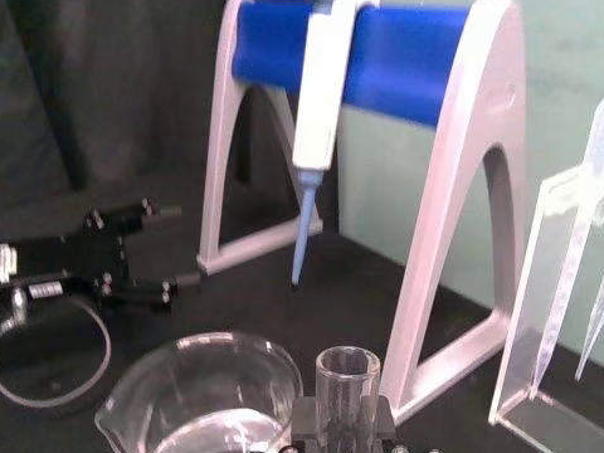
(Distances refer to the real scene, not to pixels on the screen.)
Straight-line distance, the spot at pixel (x=510, y=106) to the spot at pixel (x=505, y=100): 0.3 in.
Straight-line distance, the spot at pixel (x=19, y=278) to the spot at pixel (x=152, y=373): 6.3 in.
Straight-line distance, the spot at pixel (x=532, y=131) to the spot at pixel (x=472, y=281): 12.0 in.
